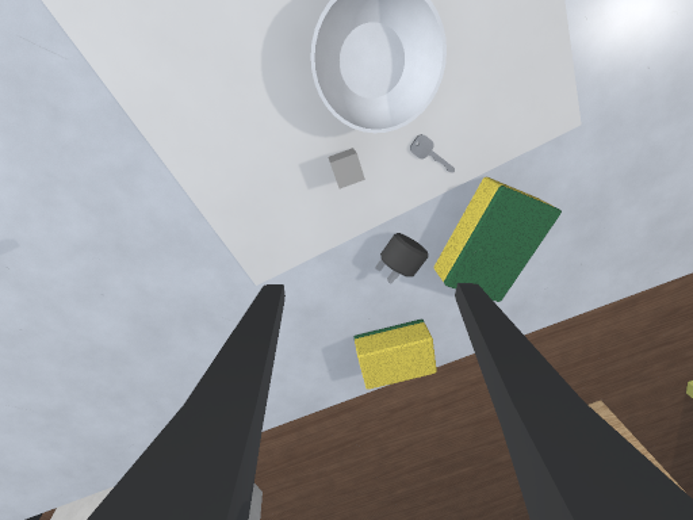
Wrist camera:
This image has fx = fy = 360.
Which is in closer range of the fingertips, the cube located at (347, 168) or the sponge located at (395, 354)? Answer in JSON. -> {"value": "cube"}
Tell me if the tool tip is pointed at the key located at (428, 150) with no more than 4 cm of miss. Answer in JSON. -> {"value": false}
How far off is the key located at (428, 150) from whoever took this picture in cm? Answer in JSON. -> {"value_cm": 34.1}
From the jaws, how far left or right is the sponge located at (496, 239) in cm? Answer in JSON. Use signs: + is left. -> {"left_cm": -14.3}
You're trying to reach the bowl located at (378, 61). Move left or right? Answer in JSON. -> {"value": "right"}
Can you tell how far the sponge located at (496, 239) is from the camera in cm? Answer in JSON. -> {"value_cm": 35.5}
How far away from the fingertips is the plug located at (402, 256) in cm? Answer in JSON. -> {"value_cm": 23.6}
